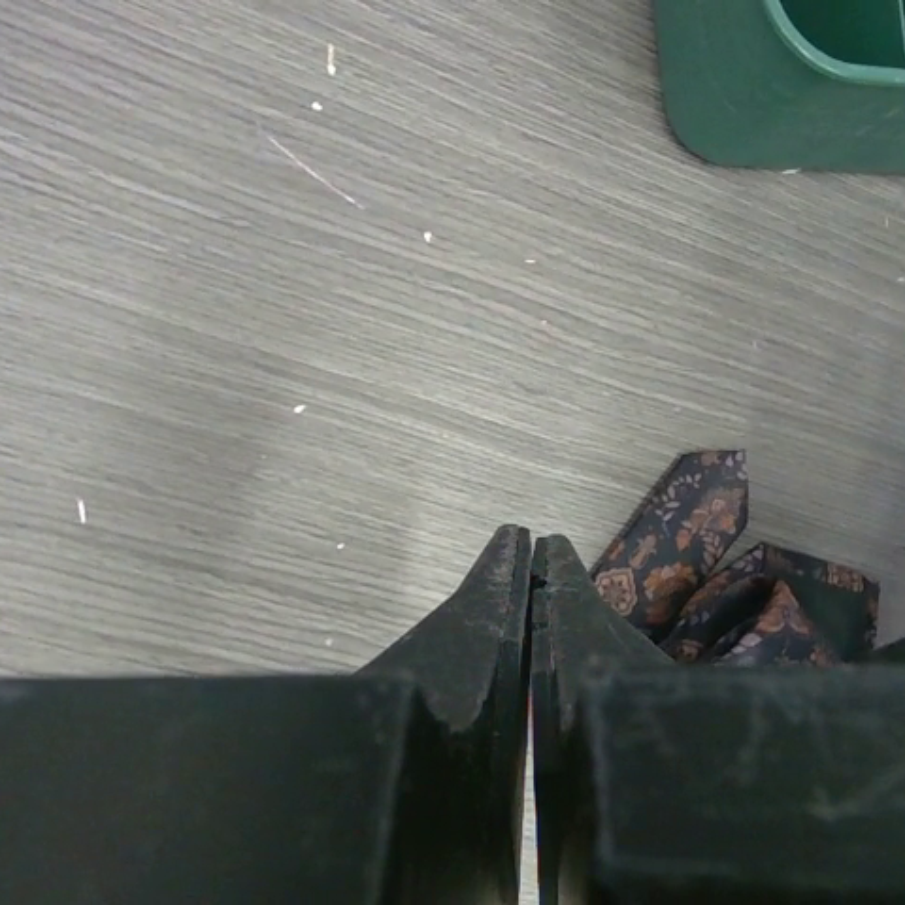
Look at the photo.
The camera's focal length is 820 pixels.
### Are the gripper fingertips closer than 10 cm to the green tray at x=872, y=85?
No

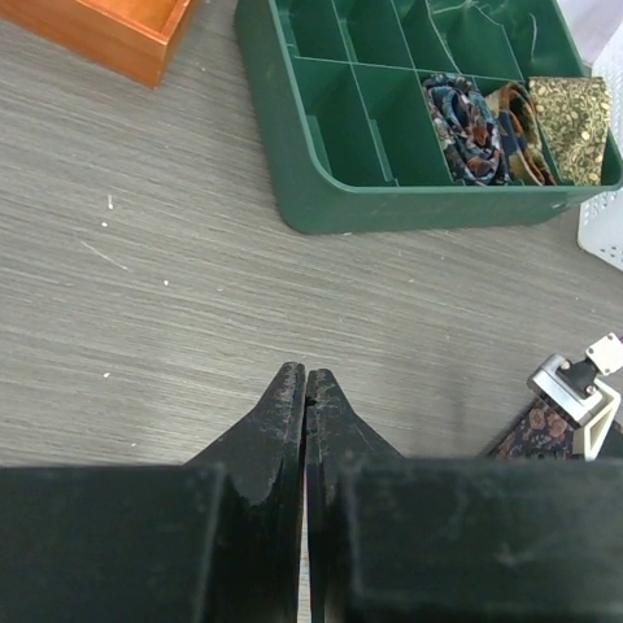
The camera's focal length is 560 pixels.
### Are the gripper fingertips closer than 19 cm to the orange tray at x=123, y=33?
No

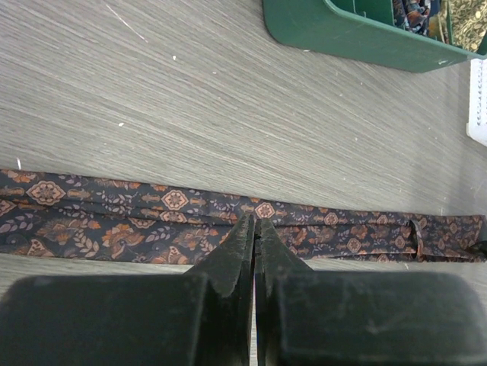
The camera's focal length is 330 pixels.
### Are the gripper fingertips closer than 30 cm to the green tray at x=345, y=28?
Yes

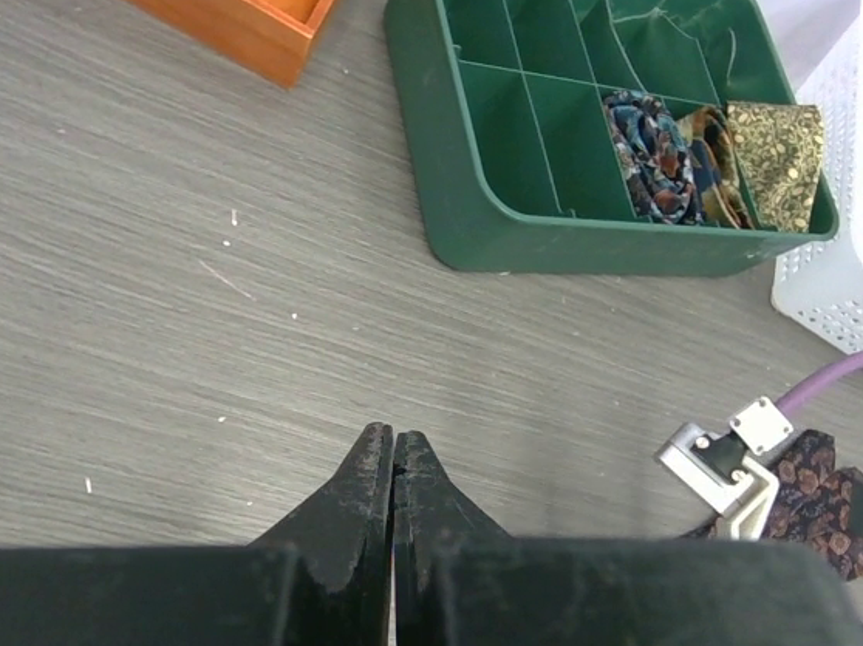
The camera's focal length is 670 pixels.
### Are the gripper fingertips closer than 20 cm to the green tray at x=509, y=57?
No

